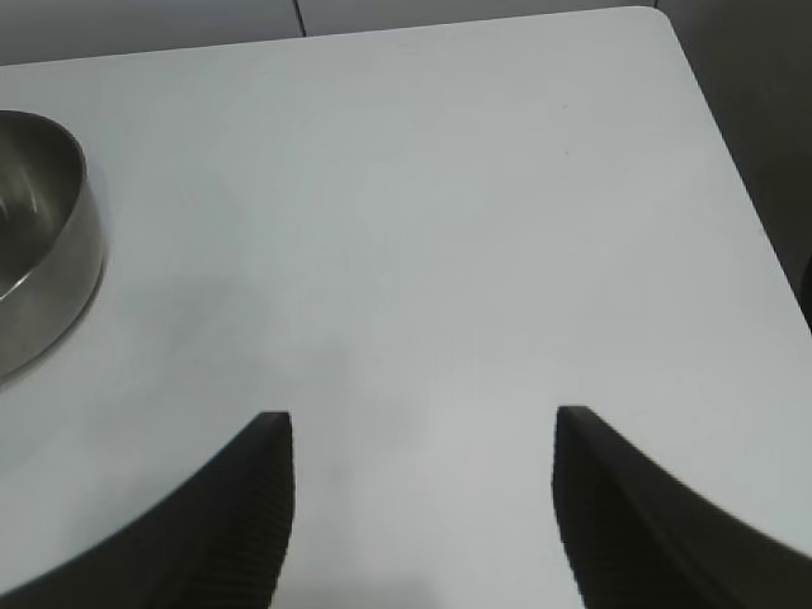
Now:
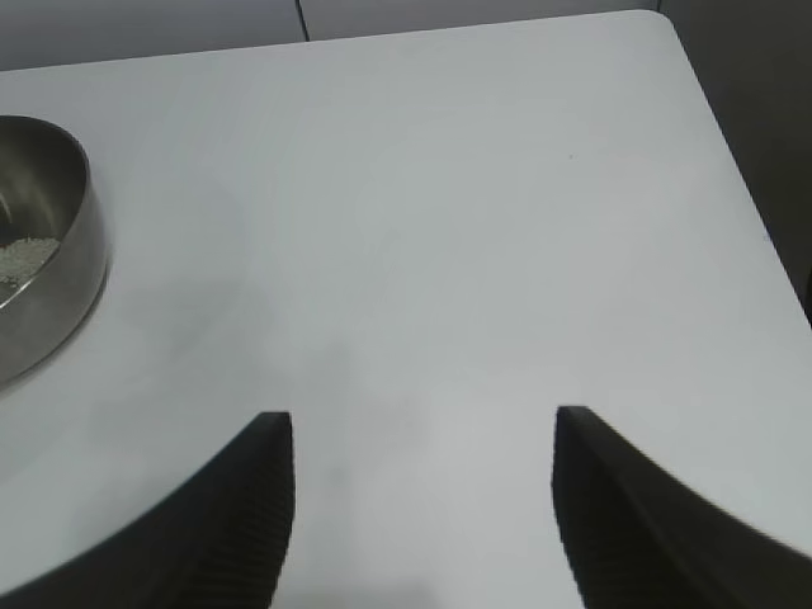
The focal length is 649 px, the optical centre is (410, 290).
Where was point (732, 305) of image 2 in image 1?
[730, 302]
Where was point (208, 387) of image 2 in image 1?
[205, 384]
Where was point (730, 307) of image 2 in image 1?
[727, 305]
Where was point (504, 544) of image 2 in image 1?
[501, 542]
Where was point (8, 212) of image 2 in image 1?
[3, 208]
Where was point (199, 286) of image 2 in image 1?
[196, 282]
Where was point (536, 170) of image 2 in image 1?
[533, 167]
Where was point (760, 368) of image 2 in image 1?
[758, 366]
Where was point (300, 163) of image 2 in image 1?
[297, 159]
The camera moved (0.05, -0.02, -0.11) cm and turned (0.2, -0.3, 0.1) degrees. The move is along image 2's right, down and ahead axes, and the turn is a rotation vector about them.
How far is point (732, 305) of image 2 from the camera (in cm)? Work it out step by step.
Same point in image 1: (730, 302)
Lens distortion: small
Corrected for the turn = (730, 302) rotated by (-0.2, 0.3, -0.1) degrees = (734, 304)
Shift in x = 734 − 732 = 2 px, too small to triangulate
Depth ≈ 38.9 cm
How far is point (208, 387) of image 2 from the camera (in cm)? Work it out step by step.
Same point in image 1: (205, 384)
Lens distortion: small
Corrected for the turn = (205, 384) rotated by (-0.2, 0.3, -0.1) degrees = (209, 387)
Shift in x = 209 − 208 = 1 px, too small to triangulate
Depth ≈ 37.8 cm
